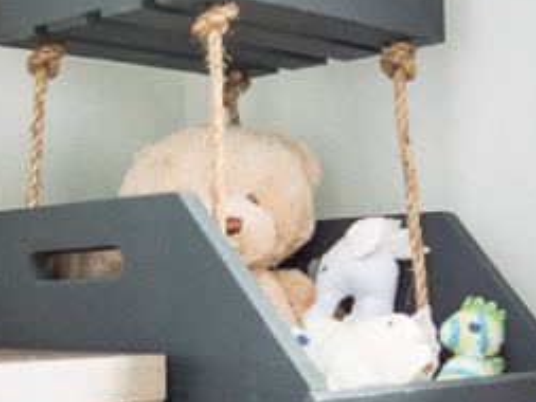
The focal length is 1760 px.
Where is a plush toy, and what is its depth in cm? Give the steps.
Location: (244, 199)
Edges: (170, 134), (312, 282)
Size in the image = √((312 - 170)² + (282 - 134)²) = 205 px
True size ≈ 16.4 cm
Distance from the camera = focal length × true size / size in the image = 1760 × 16.4 / 205 = 140.8 cm
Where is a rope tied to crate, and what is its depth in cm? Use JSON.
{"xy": [45, 56], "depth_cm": 134.1}
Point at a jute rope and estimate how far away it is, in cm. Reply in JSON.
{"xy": [399, 75], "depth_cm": 137.5}
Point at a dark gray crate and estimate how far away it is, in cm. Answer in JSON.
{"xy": [248, 356], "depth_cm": 112.2}
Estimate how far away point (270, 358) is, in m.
1.110
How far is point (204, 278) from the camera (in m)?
1.147
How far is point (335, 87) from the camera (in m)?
1.572
